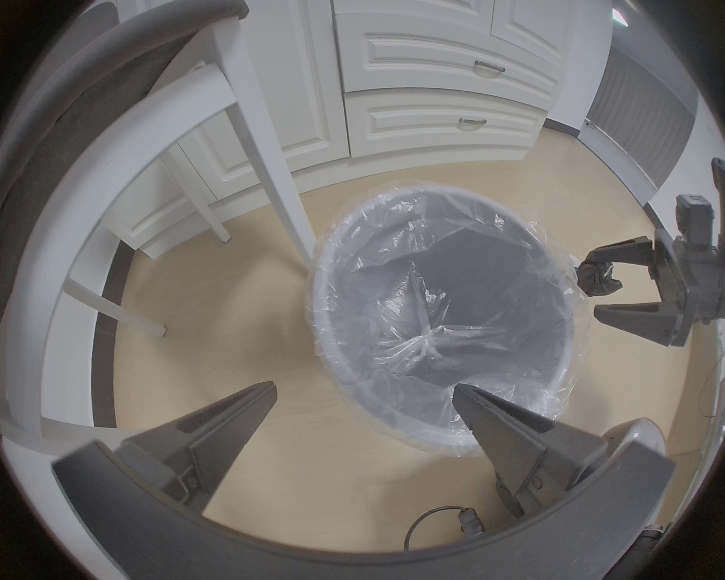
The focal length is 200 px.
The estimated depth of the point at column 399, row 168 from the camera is 0.576 m.
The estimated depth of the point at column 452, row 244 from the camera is 0.223 m.
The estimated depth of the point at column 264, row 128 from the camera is 0.128 m.
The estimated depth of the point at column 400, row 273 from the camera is 0.254 m.
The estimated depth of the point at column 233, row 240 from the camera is 0.500 m.
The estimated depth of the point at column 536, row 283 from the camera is 0.160 m.
